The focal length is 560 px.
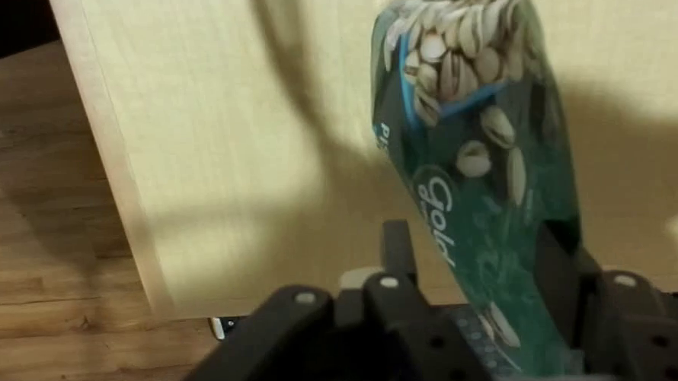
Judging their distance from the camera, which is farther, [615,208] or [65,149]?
[65,149]

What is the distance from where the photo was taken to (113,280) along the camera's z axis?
139.4cm

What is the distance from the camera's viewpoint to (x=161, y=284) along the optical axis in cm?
41.4

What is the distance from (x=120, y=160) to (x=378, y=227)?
0.174 meters

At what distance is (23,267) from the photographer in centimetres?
139.2

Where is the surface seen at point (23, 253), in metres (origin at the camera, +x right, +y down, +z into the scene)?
(-0.740, 0.151, 1.374)

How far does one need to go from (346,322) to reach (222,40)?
0.831 ft

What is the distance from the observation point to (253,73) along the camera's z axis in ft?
1.117

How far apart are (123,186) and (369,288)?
0.300 m

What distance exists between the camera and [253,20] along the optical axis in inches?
12.87

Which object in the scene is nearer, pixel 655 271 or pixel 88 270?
pixel 655 271

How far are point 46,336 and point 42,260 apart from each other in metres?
0.238

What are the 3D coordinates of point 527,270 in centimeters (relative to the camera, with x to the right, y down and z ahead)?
(6.1, 2.6, 17.5)

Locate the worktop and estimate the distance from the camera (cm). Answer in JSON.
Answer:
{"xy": [191, 83], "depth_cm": 34.7}

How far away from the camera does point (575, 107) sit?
0.329 metres

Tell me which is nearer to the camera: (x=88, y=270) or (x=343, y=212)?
(x=343, y=212)

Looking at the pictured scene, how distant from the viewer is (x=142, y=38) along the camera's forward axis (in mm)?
339

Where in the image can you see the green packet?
(490, 212)

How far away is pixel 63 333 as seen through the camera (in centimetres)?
147.7
